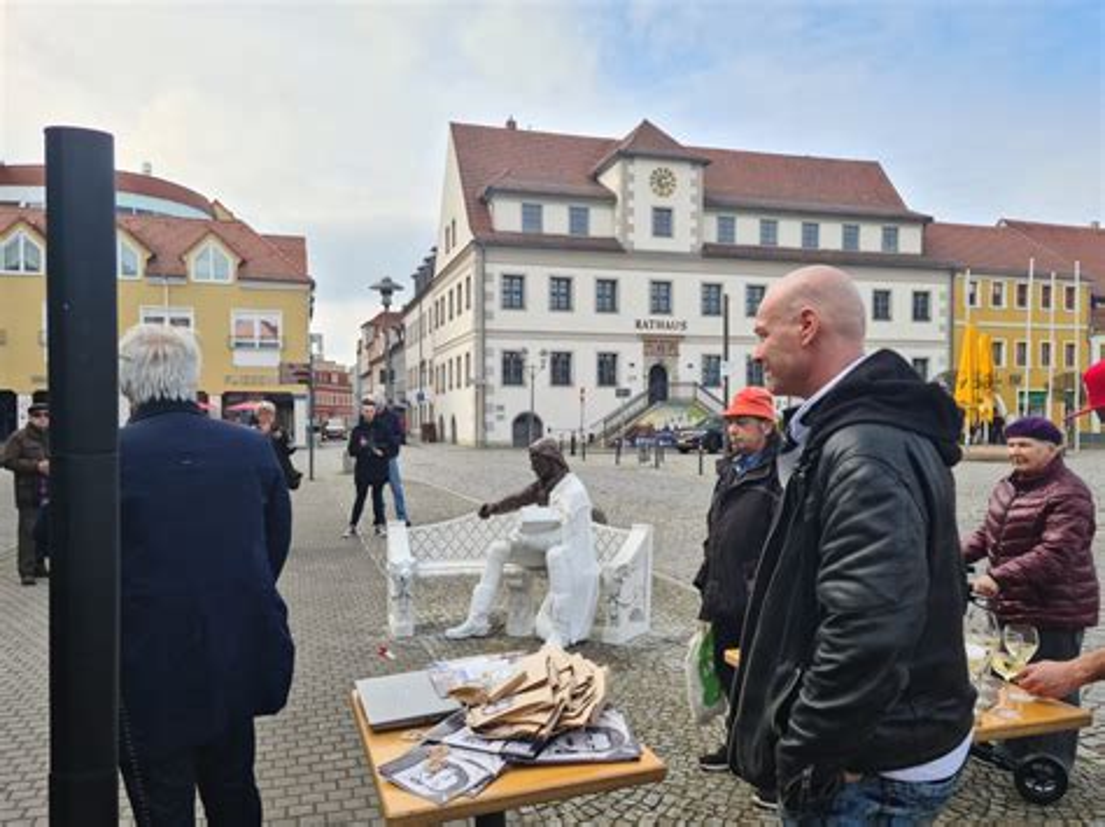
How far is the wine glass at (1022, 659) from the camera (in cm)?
348.4
